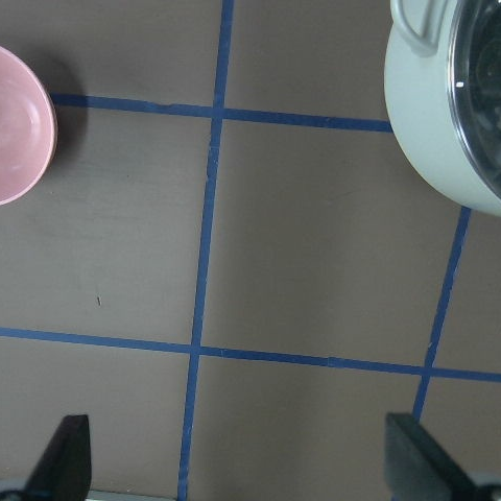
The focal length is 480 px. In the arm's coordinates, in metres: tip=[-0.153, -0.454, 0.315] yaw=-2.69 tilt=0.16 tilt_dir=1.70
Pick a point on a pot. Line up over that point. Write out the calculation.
Pot: at (457, 52)
Where the gripper would land: (226, 227)
Gap right in the image ≈ 0.143 m
Gap up in the image ≈ 0.139 m
Image right, in the arm's axes = (cos(yaw), sin(yaw)) = (cos(-2.69), sin(-2.69)) = (-0.900, -0.436)
Image up, in the arm's axes = (-sin(yaw), cos(yaw)) = (0.436, -0.900)
Move = gap right × image right + gap up × image up = 0.143 × (-0.900, -0.436) + 0.139 × (0.436, -0.900) = (-0.068, -0.187) m
New position = tip + move = (-0.153, -0.454) + (-0.068, -0.187) = (-0.221, -0.641) m
Distance to move = √((-0.068)² + (-0.187)²) = 0.199 m
Already lined up (within 0.02 m)? 0.199 ≥ 0.02, so no
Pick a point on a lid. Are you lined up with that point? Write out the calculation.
Lid: at (482, 127)
Where the gripper would land: (226, 227)
Gap right in the image ≈ 0.172 m
Gap up in the image ≈ 0.092 m
Image right, in the arm's axes = (cos(yaw), sin(yaw)) = (cos(-2.69), sin(-2.69)) = (-0.900, -0.436)
Image up, in the arm's axes = (-sin(yaw), cos(yaw)) = (0.436, -0.900)
Move = gap right × image right + gap up × image up = 0.172 × (-0.900, -0.436) + 0.092 × (0.436, -0.900) = (-0.115, -0.158) m
New position = tip + move = (-0.153, -0.454) + (-0.115, -0.158) = (-0.268, -0.612) m
Distance to move = √((-0.115)² + (-0.158)²) = 0.195 m
Lined up (within 0.02 m)? 0.195 ≥ 0.02, so no
